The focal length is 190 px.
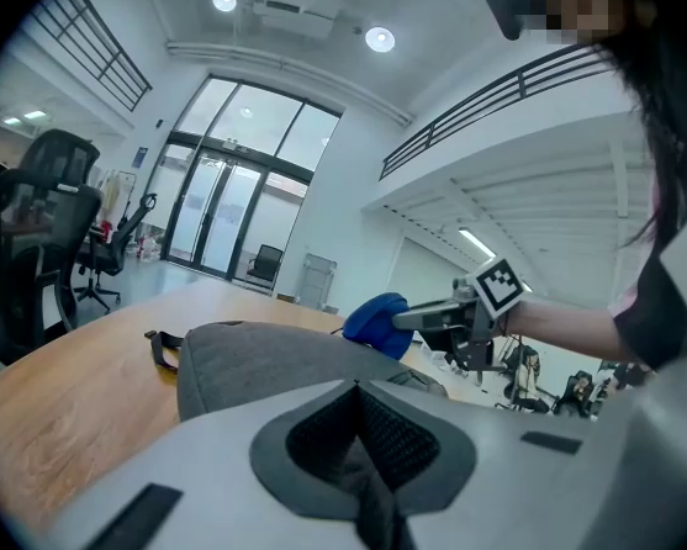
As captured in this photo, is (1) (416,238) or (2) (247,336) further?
(1) (416,238)

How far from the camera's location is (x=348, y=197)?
3843 millimetres

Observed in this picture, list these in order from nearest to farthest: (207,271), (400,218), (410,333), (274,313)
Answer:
(410,333)
(274,313)
(207,271)
(400,218)

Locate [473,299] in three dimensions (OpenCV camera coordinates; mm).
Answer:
(173, 30, 216)

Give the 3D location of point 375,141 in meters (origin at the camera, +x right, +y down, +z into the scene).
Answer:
(0.709, -3.140, 3.833)

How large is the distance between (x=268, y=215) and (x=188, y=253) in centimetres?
191.1

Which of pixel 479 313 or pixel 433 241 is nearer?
pixel 479 313

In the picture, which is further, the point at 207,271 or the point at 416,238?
the point at 416,238

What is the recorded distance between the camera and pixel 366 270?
412.5 cm

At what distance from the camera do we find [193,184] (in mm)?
3209

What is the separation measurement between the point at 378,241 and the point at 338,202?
3.938 feet

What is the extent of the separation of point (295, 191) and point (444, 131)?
9.907 feet

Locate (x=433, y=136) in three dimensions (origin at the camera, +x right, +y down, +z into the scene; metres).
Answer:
(1.363, -2.194, 2.371)

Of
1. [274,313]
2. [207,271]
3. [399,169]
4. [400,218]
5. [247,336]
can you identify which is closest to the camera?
[247,336]

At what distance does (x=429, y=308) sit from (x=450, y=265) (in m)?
5.354

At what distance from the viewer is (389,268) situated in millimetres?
4277

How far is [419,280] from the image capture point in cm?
457.4

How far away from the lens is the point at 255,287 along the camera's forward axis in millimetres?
3780

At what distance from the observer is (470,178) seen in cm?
193.4

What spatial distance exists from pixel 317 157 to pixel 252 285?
315.0cm

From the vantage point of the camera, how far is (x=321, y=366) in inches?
6.63

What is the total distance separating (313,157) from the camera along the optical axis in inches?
149.65

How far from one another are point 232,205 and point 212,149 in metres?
1.399
